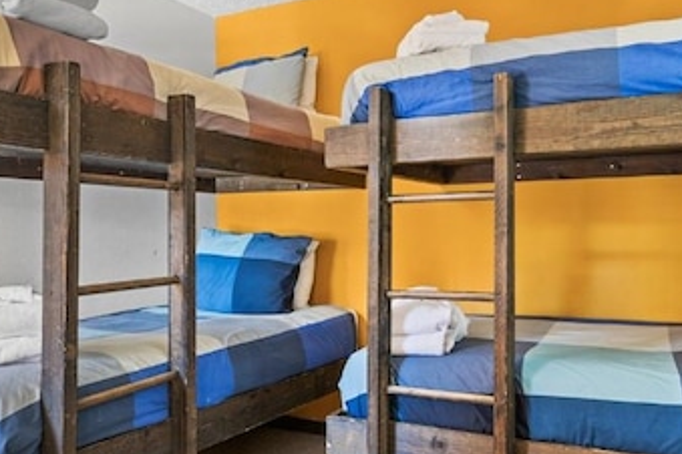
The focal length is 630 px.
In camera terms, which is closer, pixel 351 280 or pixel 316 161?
pixel 316 161

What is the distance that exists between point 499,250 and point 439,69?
60 centimetres

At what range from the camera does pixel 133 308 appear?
356 cm

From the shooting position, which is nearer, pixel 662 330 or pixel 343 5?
pixel 662 330

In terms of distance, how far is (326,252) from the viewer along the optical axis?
3718 millimetres

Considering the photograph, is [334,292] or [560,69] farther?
[334,292]

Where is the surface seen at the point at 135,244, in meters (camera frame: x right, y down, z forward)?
(-1.09, 0.10, 3.59)

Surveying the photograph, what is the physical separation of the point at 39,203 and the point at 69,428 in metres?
1.64

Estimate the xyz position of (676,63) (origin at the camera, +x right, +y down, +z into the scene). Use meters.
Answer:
(0.91, -0.44, 1.62)

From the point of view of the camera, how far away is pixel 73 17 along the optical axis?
6.77 feet

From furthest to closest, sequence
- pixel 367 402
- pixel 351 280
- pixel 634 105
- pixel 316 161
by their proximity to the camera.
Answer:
pixel 351 280 → pixel 316 161 → pixel 367 402 → pixel 634 105

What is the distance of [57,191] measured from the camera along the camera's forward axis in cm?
183

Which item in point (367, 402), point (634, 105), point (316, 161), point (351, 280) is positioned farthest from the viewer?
point (351, 280)

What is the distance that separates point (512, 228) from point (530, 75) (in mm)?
452

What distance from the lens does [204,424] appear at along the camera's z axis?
2394mm

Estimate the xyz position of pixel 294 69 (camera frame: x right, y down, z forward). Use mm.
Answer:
(-240, -882, 3687)

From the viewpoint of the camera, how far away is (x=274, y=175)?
2744 mm

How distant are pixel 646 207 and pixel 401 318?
1451mm

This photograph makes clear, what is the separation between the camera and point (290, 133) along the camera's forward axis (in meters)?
2.92

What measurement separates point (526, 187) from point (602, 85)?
54.3 inches

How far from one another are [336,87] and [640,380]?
2.57 meters

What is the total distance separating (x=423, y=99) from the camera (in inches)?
79.1

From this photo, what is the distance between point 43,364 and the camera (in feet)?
5.95
